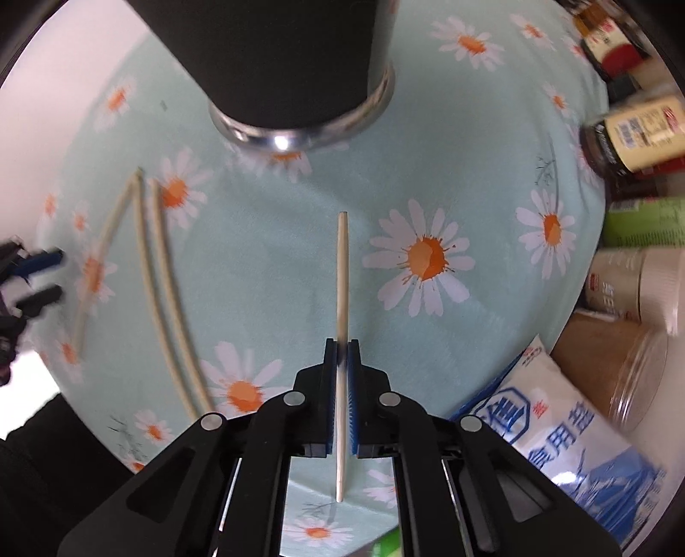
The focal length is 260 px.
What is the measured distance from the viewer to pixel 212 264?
0.444 feet

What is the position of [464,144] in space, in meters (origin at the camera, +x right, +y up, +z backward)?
(0.074, 0.083, -0.127)

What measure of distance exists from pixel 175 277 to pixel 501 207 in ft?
0.65

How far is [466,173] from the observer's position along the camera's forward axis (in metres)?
0.13

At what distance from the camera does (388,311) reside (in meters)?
0.14

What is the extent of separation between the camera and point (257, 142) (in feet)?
0.41

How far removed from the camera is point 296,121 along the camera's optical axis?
11.1cm

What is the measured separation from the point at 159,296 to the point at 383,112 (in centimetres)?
17.5

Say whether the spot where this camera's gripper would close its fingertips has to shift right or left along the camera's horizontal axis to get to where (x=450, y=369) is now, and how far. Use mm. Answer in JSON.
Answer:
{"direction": "right", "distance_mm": 63}

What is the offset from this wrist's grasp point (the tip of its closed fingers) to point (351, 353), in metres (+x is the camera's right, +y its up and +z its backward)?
(0.004, 0.008, 0.021)

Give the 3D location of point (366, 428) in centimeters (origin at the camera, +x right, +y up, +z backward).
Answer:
(0.8, -4.3, -7.0)

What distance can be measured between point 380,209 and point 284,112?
6.9 centimetres

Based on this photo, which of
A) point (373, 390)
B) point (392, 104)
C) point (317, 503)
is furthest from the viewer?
point (317, 503)

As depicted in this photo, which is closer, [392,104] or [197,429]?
[197,429]

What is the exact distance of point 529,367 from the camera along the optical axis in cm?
11.8

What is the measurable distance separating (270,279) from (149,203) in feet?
0.33

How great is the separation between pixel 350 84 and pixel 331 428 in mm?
132

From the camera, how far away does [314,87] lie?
0.277 feet

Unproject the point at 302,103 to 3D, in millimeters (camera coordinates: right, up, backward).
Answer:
(-16, 79, -95)

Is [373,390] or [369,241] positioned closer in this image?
[373,390]

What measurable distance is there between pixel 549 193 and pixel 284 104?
0.17 m

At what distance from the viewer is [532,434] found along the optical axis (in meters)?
0.10

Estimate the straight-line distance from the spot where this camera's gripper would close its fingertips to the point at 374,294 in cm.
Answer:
3.6

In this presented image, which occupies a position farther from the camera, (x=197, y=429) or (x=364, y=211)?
(x=364, y=211)

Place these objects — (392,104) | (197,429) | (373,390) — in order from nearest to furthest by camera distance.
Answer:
(197,429) < (373,390) < (392,104)

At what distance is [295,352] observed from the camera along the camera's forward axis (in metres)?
0.14

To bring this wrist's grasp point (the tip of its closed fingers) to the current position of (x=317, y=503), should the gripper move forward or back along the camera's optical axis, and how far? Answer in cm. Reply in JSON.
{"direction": "forward", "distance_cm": 2.0}
